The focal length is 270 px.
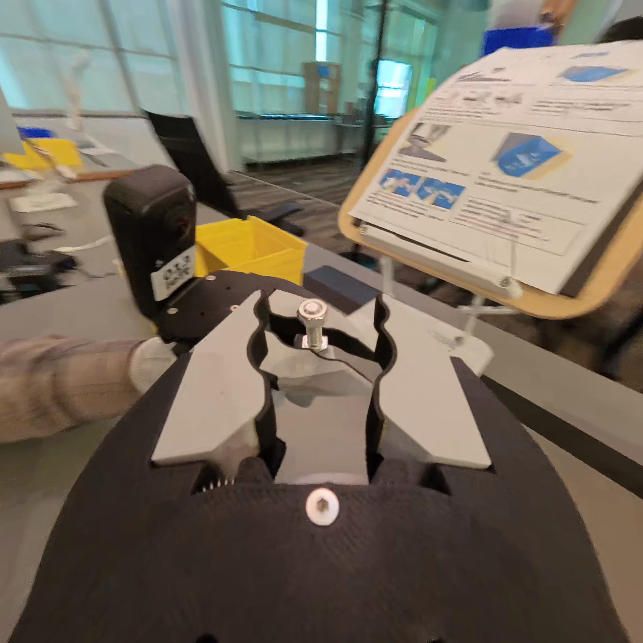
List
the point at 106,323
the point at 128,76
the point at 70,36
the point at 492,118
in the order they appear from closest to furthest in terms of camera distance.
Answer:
the point at 492,118, the point at 106,323, the point at 70,36, the point at 128,76

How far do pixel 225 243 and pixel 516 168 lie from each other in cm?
54.8

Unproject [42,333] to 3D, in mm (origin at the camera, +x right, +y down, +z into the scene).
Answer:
(-467, 19, 451)

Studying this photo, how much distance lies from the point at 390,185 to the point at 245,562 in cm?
44.9

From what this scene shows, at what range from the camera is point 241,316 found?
0.361 ft

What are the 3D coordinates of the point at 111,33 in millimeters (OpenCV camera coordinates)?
(-2709, -3711, 3478)

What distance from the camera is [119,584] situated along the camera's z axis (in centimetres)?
4.1

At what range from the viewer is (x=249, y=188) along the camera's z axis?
4057 mm

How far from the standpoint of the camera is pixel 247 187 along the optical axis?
4104 millimetres

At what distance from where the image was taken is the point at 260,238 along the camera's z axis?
640 mm

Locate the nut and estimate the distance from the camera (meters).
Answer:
(312, 310), 0.153 meters

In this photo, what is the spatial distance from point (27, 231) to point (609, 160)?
136.7cm

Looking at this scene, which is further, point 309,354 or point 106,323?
point 106,323

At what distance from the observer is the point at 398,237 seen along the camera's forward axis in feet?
1.212

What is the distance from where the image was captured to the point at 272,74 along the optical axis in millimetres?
4883

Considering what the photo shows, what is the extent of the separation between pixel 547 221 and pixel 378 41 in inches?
66.53

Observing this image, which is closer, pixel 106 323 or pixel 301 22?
pixel 106 323

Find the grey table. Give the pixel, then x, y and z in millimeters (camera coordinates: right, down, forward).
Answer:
[69,313], at (-463, -15, 497)

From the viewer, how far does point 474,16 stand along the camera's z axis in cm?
392.3
